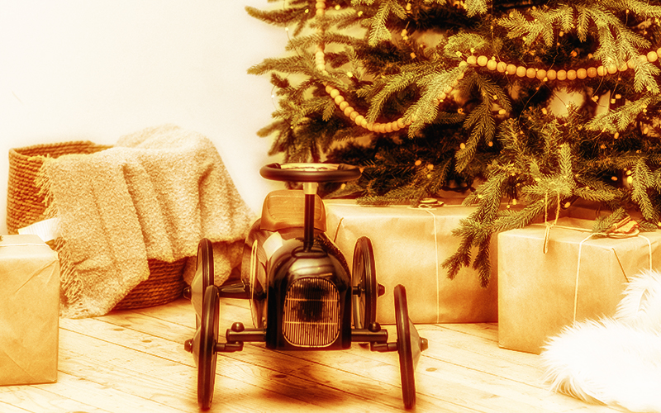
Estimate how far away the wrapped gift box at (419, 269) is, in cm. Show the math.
Opposite edges: (329, 236), (496, 236)
Real size: about 30.1 cm
Size in pixels = 496 - 329 = 167 px
Focal length: about 1690 px
Depth = focal length * real size / size in pixels = 1690 * 30.1 / 167 = 304.6 cm
